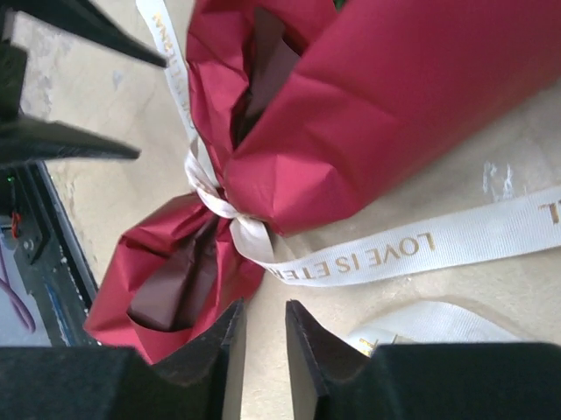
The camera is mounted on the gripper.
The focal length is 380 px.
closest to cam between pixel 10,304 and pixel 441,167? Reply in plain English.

Between pixel 10,304 and pixel 441,167, the one closer to the camera is pixel 441,167.

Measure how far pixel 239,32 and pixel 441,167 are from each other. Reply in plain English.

Pixel 441,167 lies at a distance from pixel 239,32 of about 116 millimeters.

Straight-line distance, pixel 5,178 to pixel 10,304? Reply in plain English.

The 3D distance between pixel 5,178 and pixel 10,304 comes to 195 millimeters.

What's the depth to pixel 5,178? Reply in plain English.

Pixel 5,178 sits 481 millimeters from the camera.

